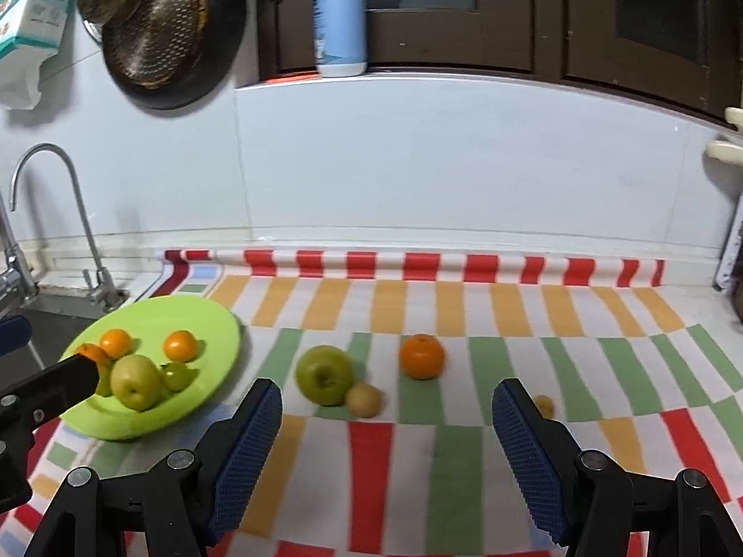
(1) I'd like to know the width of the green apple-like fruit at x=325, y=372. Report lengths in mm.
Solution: Approximately 45 millimeters
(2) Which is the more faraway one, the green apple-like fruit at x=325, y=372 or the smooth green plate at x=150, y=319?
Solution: The smooth green plate
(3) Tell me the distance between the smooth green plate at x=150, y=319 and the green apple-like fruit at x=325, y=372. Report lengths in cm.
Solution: Approximately 25.2 centimeters
